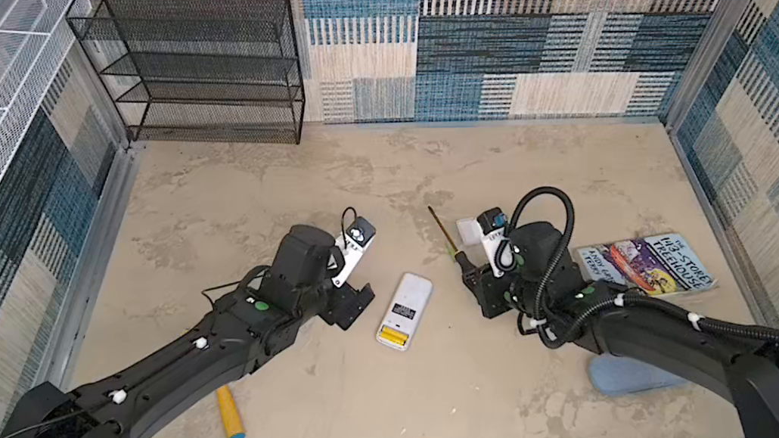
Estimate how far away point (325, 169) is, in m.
1.165
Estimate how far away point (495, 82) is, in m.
1.205
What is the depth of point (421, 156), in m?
1.188
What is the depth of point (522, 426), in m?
0.846
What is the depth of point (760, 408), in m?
0.456
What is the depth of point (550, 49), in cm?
114.9
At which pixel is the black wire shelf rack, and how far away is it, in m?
(181, 56), 1.130 m
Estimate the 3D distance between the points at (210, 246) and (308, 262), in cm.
45.2
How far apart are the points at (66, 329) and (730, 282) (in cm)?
116.6
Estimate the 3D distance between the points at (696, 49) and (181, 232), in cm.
106.1
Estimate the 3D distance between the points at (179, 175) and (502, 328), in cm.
69.2
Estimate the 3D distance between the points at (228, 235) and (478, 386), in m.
0.518
